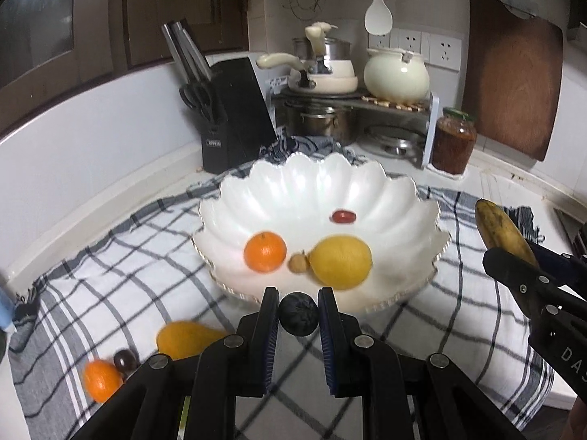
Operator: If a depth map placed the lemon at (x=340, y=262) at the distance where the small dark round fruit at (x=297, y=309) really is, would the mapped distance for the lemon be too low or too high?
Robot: too low
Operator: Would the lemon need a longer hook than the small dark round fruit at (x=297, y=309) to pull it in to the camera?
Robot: yes
